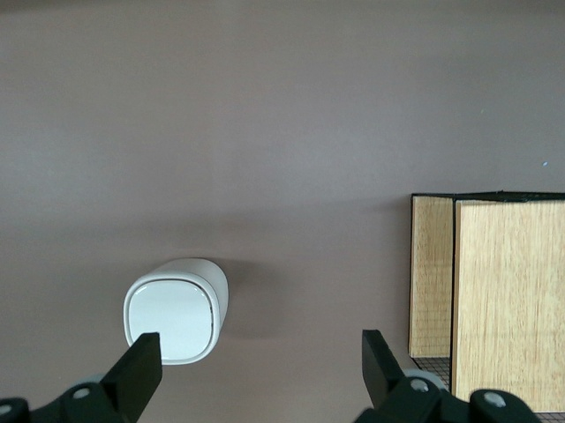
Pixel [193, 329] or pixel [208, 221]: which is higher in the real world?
It's pixel [193, 329].

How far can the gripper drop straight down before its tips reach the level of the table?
I'd estimate 44.4 centimetres.

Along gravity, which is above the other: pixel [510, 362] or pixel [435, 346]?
Pixel [510, 362] is higher.

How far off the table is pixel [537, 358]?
Its height is 17.6 centimetres.

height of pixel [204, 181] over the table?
Its height is 0.0 centimetres.

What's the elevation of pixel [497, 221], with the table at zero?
Its height is 17.6 centimetres.

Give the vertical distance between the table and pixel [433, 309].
Its height is 2.4 centimetres.

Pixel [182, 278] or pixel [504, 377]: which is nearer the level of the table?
Pixel [182, 278] is lower.

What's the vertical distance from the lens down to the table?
It's 59.4 centimetres up.

